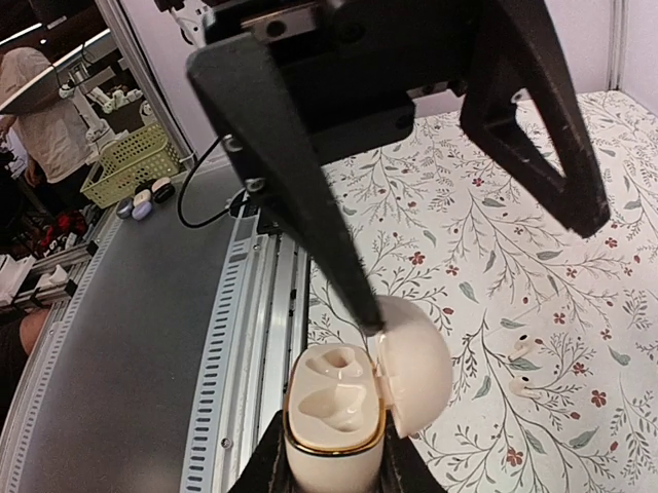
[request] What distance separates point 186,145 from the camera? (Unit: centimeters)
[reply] 72.8 centimeters
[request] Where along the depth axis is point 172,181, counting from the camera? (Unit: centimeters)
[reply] 75.2 centimeters
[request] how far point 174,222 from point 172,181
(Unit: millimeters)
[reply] 179 millimeters
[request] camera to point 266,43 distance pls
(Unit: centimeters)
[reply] 9.6 centimeters
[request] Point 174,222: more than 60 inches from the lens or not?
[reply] nope
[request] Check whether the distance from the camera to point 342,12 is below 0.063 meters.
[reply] nope
